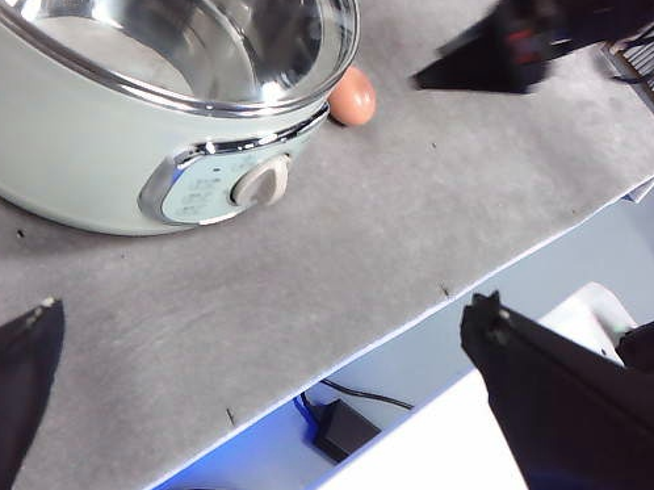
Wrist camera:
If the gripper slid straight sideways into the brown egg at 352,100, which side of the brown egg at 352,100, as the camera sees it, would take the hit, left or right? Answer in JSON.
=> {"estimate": "left"}
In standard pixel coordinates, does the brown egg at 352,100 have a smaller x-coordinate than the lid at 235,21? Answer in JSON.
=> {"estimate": "no"}
